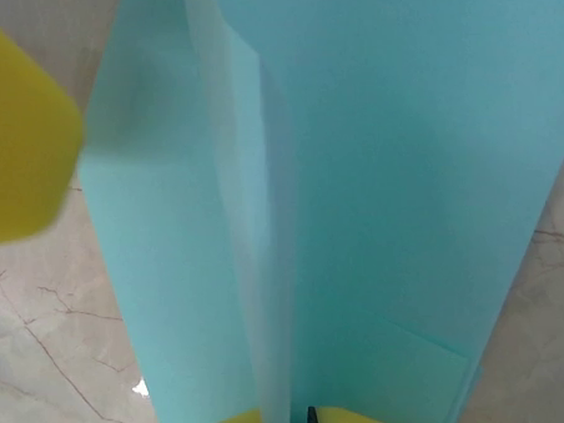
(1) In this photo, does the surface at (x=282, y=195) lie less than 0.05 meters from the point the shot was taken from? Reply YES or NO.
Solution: NO
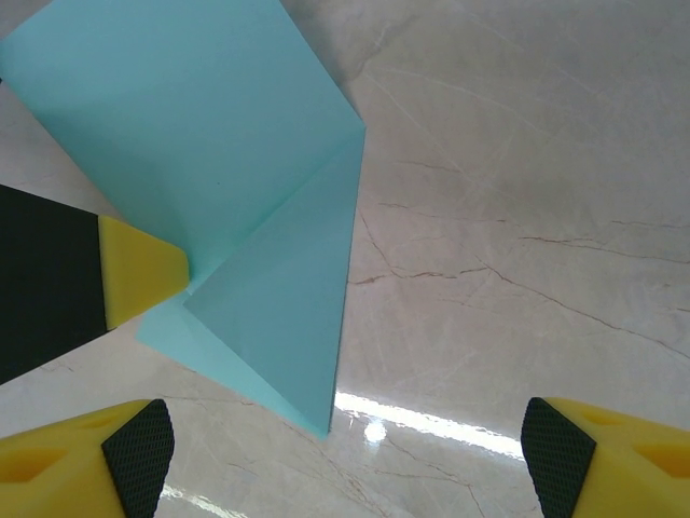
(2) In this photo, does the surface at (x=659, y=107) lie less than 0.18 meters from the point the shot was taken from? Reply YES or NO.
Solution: YES
